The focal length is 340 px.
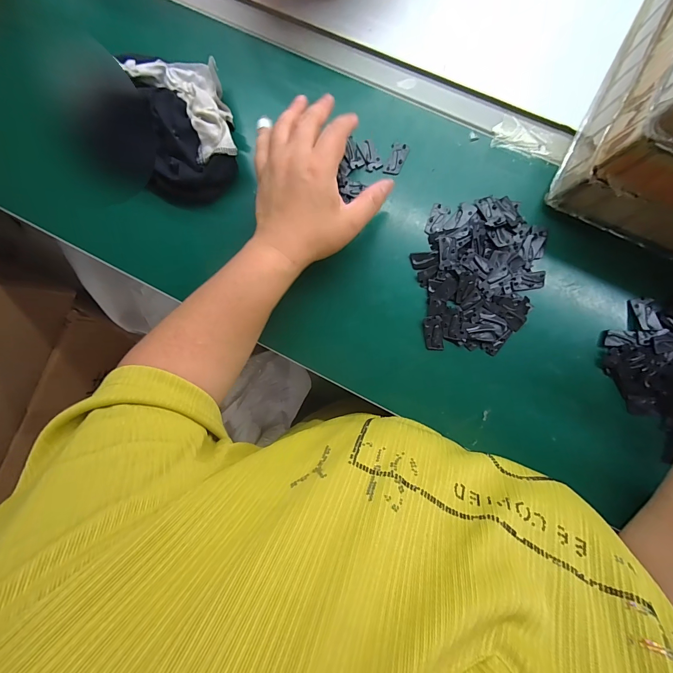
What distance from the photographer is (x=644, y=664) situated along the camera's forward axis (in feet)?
0.564

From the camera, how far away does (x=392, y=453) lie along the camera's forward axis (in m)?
0.237

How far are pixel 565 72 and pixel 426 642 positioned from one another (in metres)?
0.485

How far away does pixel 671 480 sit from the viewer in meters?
0.290

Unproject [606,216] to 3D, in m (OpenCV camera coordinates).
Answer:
(0.254, -0.113, 0.323)

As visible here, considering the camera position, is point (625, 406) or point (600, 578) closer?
point (600, 578)

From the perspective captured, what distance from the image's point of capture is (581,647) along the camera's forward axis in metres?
0.180

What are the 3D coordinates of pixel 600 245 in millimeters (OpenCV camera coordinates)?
(256, -88, 331)

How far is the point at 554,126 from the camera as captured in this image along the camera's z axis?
344 mm

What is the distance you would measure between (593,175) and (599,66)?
147 mm

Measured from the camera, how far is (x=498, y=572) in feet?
0.612

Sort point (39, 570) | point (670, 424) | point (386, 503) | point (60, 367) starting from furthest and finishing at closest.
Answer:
1. point (60, 367)
2. point (670, 424)
3. point (386, 503)
4. point (39, 570)

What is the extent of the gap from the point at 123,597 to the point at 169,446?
103mm

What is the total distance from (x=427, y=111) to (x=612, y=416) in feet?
1.179

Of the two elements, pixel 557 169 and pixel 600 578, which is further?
pixel 557 169

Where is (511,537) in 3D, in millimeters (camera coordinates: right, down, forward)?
(107, 123, 209)

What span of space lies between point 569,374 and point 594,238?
134 mm

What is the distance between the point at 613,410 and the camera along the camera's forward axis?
1.090ft

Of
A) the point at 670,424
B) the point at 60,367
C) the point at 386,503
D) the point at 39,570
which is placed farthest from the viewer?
the point at 60,367

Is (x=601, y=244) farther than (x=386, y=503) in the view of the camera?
Yes

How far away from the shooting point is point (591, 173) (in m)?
0.286

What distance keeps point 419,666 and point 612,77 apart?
48.5cm

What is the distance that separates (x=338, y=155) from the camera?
0.294m
